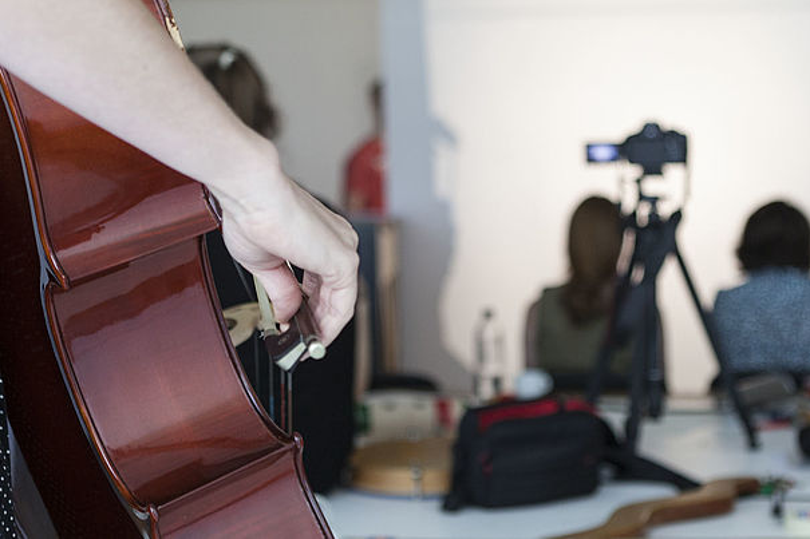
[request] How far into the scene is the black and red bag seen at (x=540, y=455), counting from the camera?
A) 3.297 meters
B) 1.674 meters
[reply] A
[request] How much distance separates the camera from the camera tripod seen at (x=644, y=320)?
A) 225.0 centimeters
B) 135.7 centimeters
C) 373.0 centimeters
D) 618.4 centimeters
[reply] C
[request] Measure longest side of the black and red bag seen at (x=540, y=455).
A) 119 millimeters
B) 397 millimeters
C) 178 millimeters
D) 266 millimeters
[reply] B
